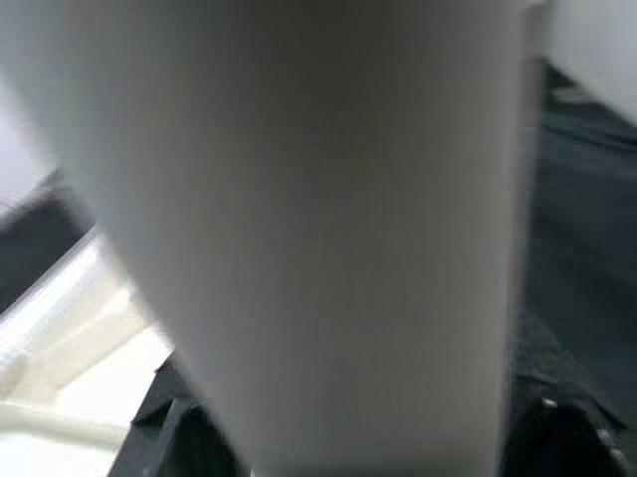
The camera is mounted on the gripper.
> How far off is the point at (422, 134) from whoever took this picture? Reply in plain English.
The point at (422, 134) lies at roughly 1.6 inches from the camera.
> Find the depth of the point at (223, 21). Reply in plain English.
Seen from the camera, the point at (223, 21) lies at a depth of 1.5 inches.
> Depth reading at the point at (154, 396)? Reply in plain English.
From the viewpoint of this photo, the point at (154, 396) is 2.6 inches away.
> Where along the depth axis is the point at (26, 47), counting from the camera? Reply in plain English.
The point at (26, 47) is at a depth of 1.6 inches.
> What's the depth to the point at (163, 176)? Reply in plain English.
Along the camera's viewing axis, the point at (163, 176) is 1.8 inches out.
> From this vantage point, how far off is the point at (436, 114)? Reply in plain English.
In camera coordinates, the point at (436, 114) has a depth of 1.6 inches.
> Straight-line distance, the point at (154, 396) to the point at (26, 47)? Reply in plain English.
The direct distance between the point at (154, 396) and the point at (26, 47) works out to 2.1 inches.
